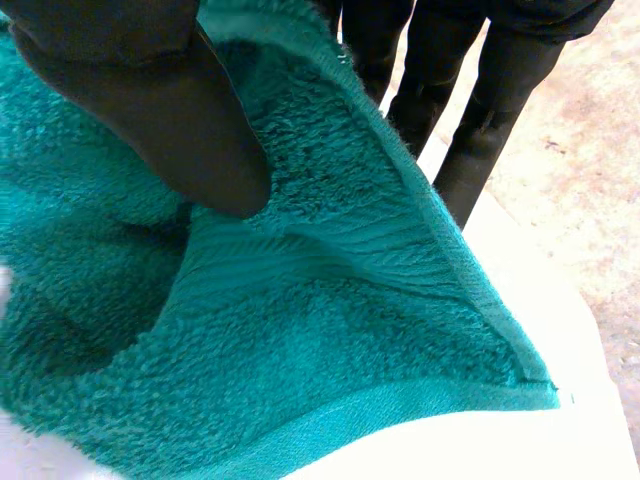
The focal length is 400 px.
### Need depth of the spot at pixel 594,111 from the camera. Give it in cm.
50.7 centimeters

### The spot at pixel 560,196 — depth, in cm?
56.2 centimeters

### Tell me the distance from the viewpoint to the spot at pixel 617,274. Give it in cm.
56.8 centimeters

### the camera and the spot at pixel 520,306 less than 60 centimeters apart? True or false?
true

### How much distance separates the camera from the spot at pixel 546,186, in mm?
566 millimeters

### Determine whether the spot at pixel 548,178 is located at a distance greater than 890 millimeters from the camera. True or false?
false

